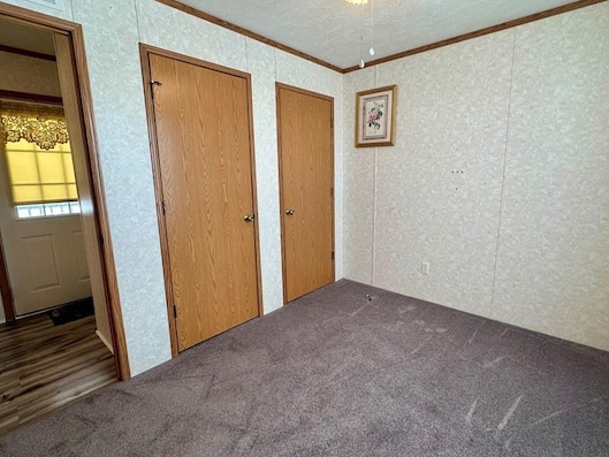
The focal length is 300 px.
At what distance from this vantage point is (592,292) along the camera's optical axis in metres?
2.00

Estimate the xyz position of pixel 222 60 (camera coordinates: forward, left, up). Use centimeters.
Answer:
(231, 62, 131)

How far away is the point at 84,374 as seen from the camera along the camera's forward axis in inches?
86.8

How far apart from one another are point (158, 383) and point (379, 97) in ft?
10.1

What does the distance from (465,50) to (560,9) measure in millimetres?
629

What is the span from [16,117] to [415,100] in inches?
146

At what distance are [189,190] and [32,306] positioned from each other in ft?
7.38

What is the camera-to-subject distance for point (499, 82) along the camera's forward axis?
221 centimetres

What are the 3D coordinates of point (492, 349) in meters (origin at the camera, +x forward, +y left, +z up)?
(2.14, -1.42, -0.91)

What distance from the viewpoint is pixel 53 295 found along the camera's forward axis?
3.25m

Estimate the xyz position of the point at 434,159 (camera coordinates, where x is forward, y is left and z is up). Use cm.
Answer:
(268, -124, 66)

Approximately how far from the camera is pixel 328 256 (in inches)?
139

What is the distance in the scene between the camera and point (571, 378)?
1788 millimetres

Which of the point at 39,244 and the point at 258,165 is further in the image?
the point at 39,244

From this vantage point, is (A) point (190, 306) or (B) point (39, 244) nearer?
(A) point (190, 306)

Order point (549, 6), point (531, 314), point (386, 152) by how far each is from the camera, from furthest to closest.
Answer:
point (386, 152) → point (531, 314) → point (549, 6)

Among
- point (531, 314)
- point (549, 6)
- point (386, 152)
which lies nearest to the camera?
point (549, 6)

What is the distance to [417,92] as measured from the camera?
270 cm

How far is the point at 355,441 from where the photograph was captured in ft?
4.93

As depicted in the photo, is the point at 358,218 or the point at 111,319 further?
the point at 358,218

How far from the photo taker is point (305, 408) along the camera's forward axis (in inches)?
68.2

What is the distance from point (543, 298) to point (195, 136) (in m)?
2.98

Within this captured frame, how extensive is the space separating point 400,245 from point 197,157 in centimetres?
212
